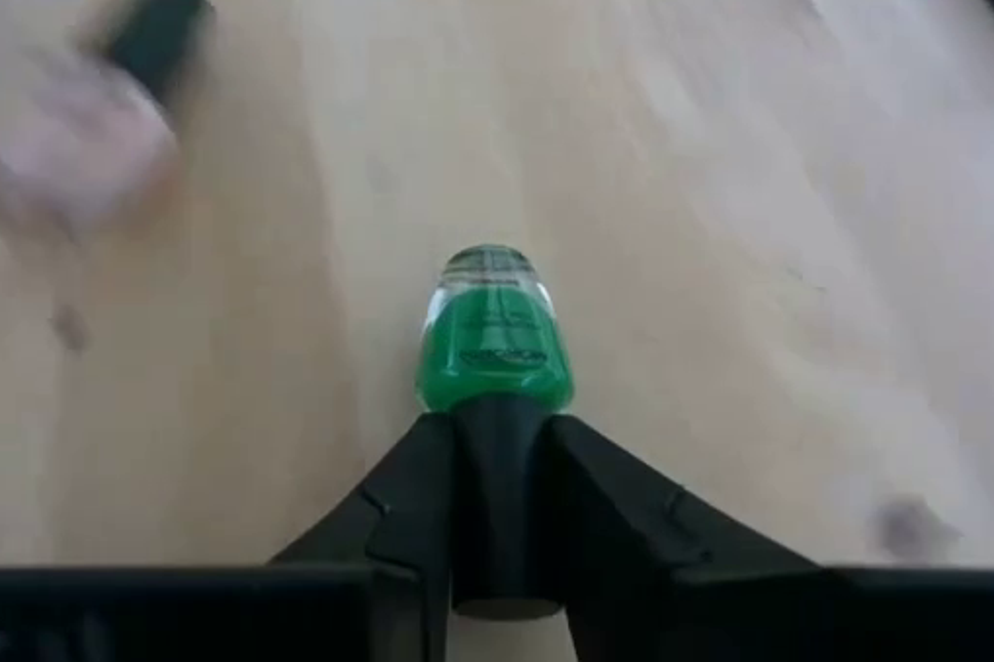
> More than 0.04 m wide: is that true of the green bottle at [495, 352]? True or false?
false
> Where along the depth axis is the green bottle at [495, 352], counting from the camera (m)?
0.101
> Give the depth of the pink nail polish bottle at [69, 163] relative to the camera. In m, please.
0.107
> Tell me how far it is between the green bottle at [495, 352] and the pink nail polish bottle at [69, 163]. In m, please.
0.079
